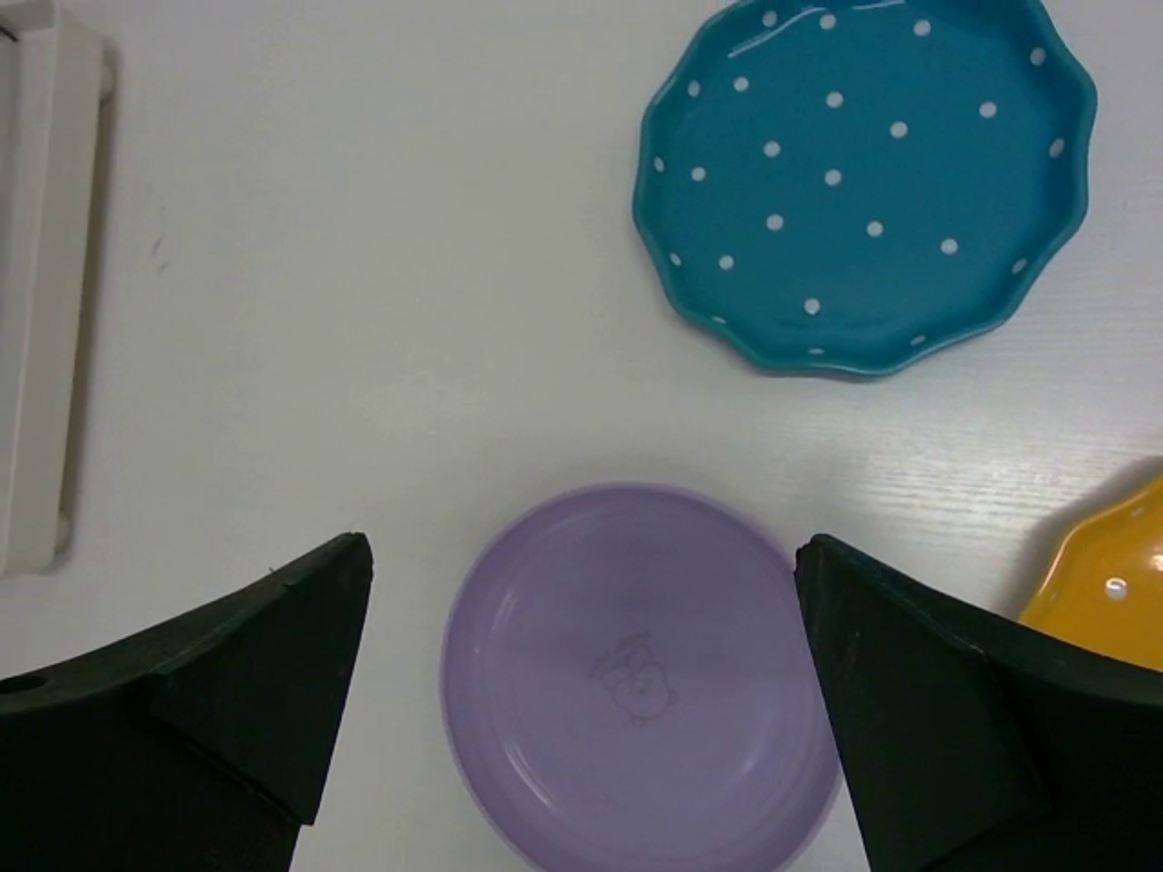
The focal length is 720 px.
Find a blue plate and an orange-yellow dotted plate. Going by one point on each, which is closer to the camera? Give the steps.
Blue plate: pixel (862, 171), depth ≈ 33.1 cm
Orange-yellow dotted plate: pixel (1100, 594), depth ≈ 29.2 cm
Compare the depths: 29.2 < 33.1
Closer to the camera: orange-yellow dotted plate
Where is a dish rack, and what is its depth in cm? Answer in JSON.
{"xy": [55, 73], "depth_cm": 46.3}
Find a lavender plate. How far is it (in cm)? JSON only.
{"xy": [636, 718], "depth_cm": 35.4}
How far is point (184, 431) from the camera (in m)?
0.458
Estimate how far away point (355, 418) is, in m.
0.418
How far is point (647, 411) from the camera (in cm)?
36.5
